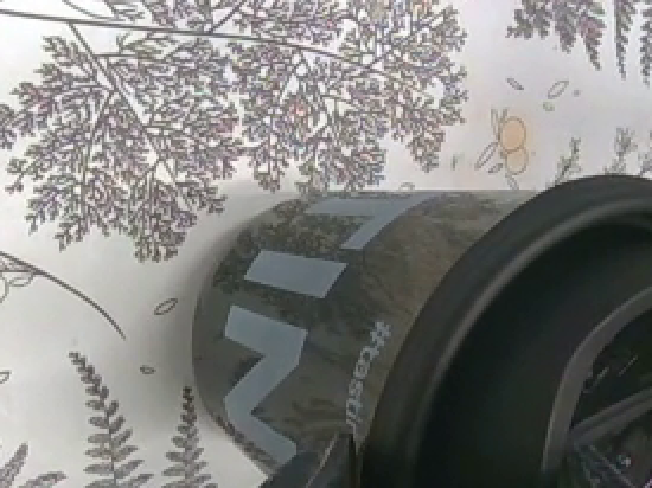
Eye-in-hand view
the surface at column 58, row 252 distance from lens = 19.9 cm
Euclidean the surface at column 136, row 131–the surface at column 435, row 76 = 8.2 cm
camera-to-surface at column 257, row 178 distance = 22.2 cm
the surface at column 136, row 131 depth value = 20.4 cm
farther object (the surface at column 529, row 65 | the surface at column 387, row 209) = the surface at column 529, row 65
